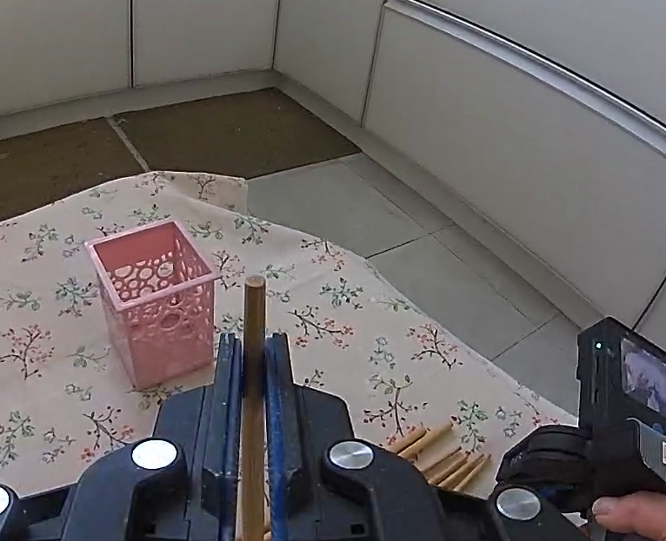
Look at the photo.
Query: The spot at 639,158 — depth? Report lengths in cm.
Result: Close to 69.7 cm.
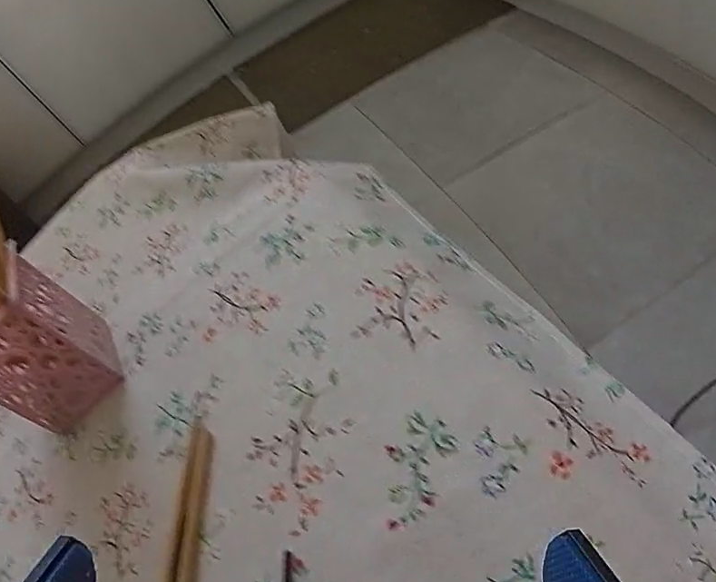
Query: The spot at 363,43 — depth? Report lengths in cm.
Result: Close to 102.4 cm.
